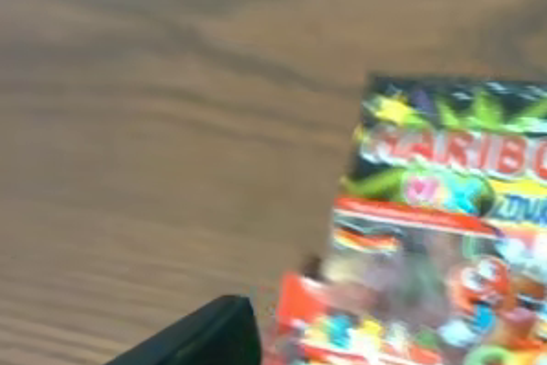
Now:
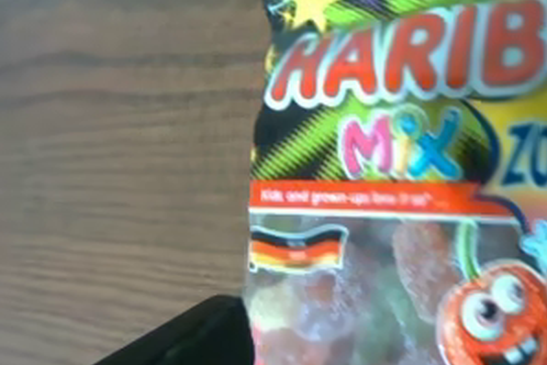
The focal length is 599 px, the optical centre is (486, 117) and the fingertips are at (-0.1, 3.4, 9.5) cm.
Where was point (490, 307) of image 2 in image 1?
[476, 275]
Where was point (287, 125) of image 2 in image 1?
[371, 170]
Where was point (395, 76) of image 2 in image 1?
[444, 157]
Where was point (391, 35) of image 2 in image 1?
[443, 137]
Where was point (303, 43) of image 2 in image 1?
[383, 127]
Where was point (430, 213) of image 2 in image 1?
[451, 228]
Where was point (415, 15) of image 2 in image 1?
[458, 130]
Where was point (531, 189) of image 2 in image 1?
[506, 223]
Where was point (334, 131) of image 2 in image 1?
[402, 178]
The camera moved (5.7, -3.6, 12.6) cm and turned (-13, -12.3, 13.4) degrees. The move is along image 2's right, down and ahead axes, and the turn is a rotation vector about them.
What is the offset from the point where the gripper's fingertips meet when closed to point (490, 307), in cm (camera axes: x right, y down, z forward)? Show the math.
Same point in image 1: (476, 275)
Lens distortion: small
With the camera's turn undone = (476, 275) rotated by (13, 12.3, -13.4) degrees = (625, 121)
Disparity in y = 121 - 307 = -186 px
Pixels from centre = 121 - 117 = 4 px
Depth = (focal length × move down - pixels from centre × move ahead) / disparity = (599 × (-3.6) - 4 × 12.6) / (-186) = (-2156.4 - 50.4) / (-186) = -2206.8 / (-186) = 11.9 cm
Right of the camera = (x - centre x) × depth / focal length = (490 - 486) × 11.9 / 599 = 0.1 cm
Down from the camera = (y - centre y) × depth / focal length = (307 - 117) × 11.9 / 599 = 3.8 cm
From the fingertips = (right, down, depth) - fingertips = (0.1, 3.8, 11.9) - (-0.1, 3.4, 9.5) = (0.2, 0.4, 2.4) cm
Between the fingers? no
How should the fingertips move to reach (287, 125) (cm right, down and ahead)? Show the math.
Same point in image 1: (371, 170)
Lens distortion: small
With the camera's turn undone = (371, 170) rotated by (13, 12.3, -13.4) degrees = (500, 44)
Disparity in x = 500 - 287 = 213 px
Pixels from centre = 500 - 486 = 14 px
Depth = (focal length × move right - pixels from centre × move ahead) / disparity = (599 × 5.7 - 14 × 12.6) / 213 = (3414.3 - 176.4) / 213 = 3237.9 / 213 = 15.2 cm
Right of the camera = (x - centre x) × depth / focal length = (287 - 486) × 15.2 / 599 = -5.0 cm
Down from the camera = (y - centre y) × depth / focal length = (125 - 117) × 15.2 / 599 = 0.2 cm
From the fingertips = (right, down, depth) - fingertips = (-5.0, 0.2, 15.2) - (-0.1, 3.4, 9.5) = (-4.9, -3.2, 5.7) cm
Between the fingers? no
